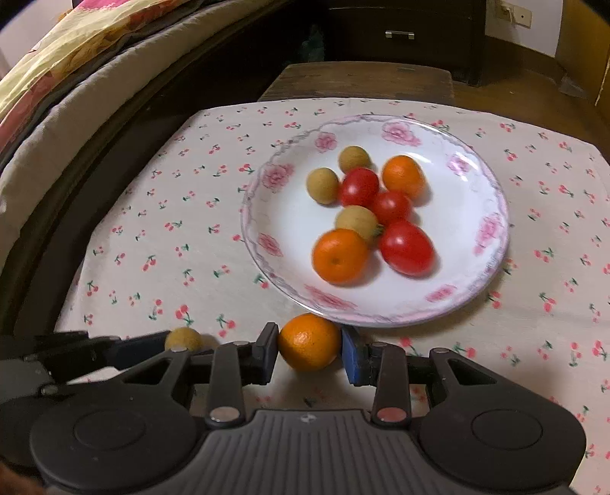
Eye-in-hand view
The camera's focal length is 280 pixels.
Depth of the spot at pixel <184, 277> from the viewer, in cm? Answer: 22.0 centimeters
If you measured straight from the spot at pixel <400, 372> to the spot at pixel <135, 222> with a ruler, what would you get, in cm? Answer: 29.5 centimeters
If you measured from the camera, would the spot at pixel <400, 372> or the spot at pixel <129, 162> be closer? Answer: The spot at pixel <400, 372>
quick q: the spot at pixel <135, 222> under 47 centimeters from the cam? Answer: Yes
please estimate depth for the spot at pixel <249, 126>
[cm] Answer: 31.5 centimeters
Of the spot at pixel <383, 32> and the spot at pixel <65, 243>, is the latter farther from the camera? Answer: No
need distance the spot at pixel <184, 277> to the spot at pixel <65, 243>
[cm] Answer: 17.7 centimeters
